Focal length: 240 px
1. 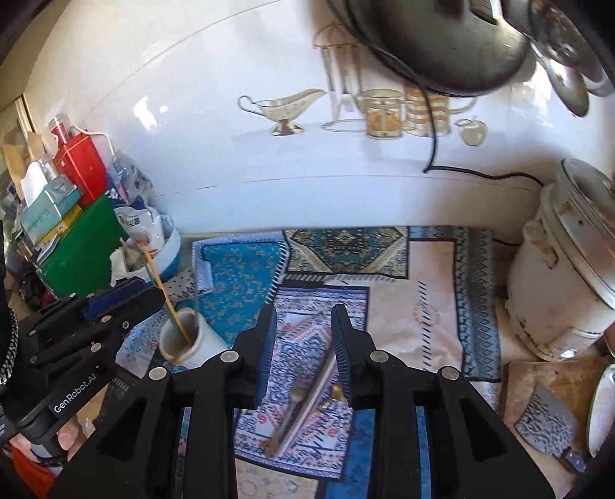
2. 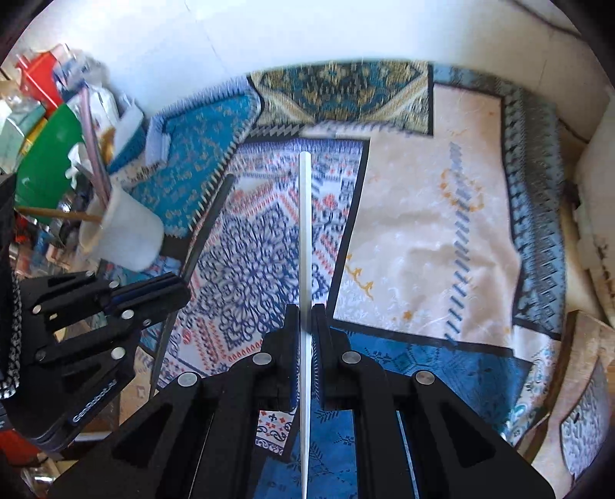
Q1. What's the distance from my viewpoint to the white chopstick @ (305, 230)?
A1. 12.9cm.

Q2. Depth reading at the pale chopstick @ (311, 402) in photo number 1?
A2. 29.6cm.

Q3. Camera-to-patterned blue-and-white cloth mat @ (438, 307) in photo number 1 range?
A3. 35.6cm.

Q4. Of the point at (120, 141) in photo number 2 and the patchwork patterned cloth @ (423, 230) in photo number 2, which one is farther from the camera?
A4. The point at (120, 141) in photo number 2.

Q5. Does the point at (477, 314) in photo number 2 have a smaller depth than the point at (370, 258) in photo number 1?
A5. Yes.

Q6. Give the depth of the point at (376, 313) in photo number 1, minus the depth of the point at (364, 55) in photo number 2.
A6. 17.4cm.

